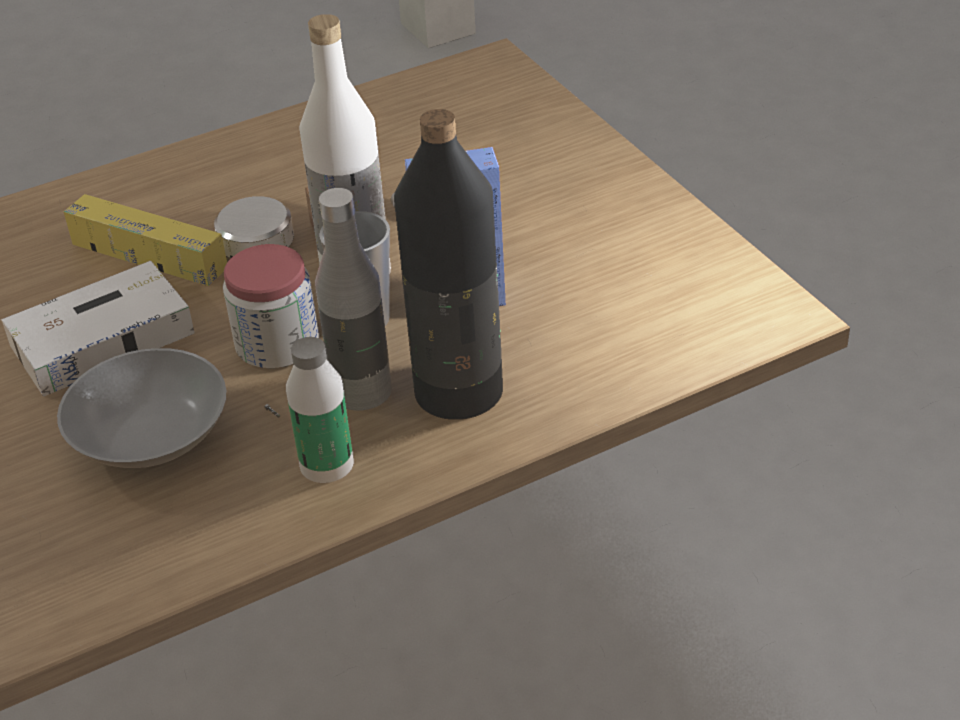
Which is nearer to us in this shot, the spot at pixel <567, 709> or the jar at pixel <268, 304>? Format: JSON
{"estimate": "jar at pixel <268, 304>"}

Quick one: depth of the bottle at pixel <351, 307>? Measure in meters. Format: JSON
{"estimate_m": 1.39}

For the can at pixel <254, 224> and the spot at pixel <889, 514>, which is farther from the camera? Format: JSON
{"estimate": "spot at pixel <889, 514>"}

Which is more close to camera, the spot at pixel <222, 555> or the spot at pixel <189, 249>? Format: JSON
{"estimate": "spot at pixel <222, 555>"}

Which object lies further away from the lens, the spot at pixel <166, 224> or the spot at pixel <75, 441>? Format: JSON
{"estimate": "spot at pixel <166, 224>"}

